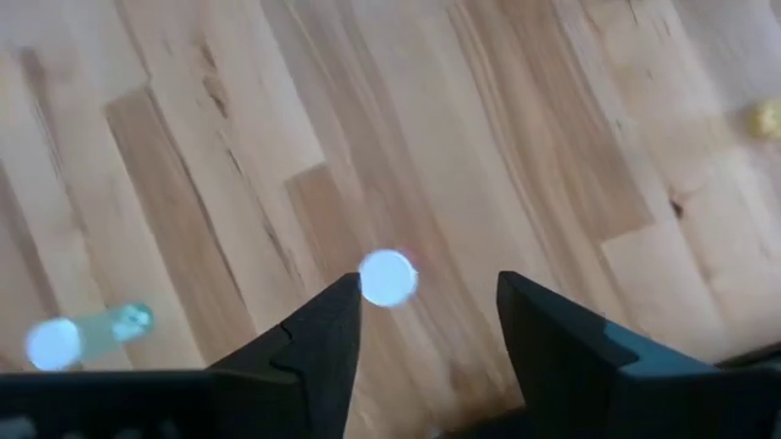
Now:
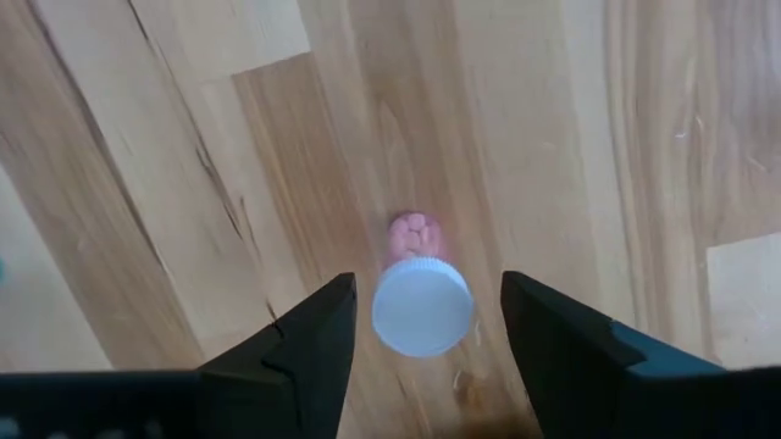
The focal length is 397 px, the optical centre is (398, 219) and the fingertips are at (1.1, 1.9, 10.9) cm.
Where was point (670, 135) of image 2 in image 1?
[548, 174]
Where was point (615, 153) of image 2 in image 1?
[516, 190]
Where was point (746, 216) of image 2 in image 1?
[618, 218]
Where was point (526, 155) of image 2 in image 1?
[460, 199]
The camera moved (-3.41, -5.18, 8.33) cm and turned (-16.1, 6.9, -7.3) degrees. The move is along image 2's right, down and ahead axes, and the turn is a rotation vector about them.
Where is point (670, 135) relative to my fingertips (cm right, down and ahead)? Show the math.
Match in image 1: (548, 174)
Lens distortion: small
With the camera's turn undone = (548, 174) rotated by (16.1, -6.9, 7.3) degrees = (515, 76)
Disparity in x = 515 - 670 = -155 px
Pixels from centre = 515 - 398 = 117 px
Depth = (focal length * move right - pixels from centre * move ahead) / disparity = (397 * (-3.41) - 117 * 8.33) / (-155) = (-1353.77 - 974.61) / (-155) = -2328.38 / (-155) = 15.0 cm
Right of the camera = (x - centre x) * depth / focal length = (670 - 398) * 15.0 / 397 = 10.3 cm
Down from the camera = (y - centre y) * depth / focal length = (135 - 219) * 15.0 / 397 = -3.2 cm
From the fingertips = (right, down, depth) - fingertips = (10.3, -3.2, 15.0) - (1.1, 1.9, 10.9) = (9.2, -5.1, 4.1) cm
Between the fingers? no
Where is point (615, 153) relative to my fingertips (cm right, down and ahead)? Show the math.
Match in image 1: (516, 190)
Lens distortion: small
With the camera's turn undone = (516, 190) rotated by (16.1, -6.9, 7.3) degrees = (481, 88)
Disparity in x = 481 - 615 = -134 px
Pixels from centre = 481 - 398 = 83 px
Depth = (focal length * move right - pixels from centre * move ahead) / disparity = (397 * (-3.41) - 83 * 8.33) / (-134) = (-1353.77 - 691.39) / (-134) = -2045.16 / (-134) = 15.3 cm
Right of the camera = (x - centre x) * depth / focal length = (615 - 398) * 15.3 / 397 = 8.4 cm
Down from the camera = (y - centre y) * depth / focal length = (153 - 219) * 15.3 / 397 = -2.5 cm
From the fingertips = (right, down, depth) - fingertips = (8.4, -2.5, 15.3) - (1.1, 1.9, 10.9) = (7.3, -4.4, 4.4) cm
Between the fingers? no
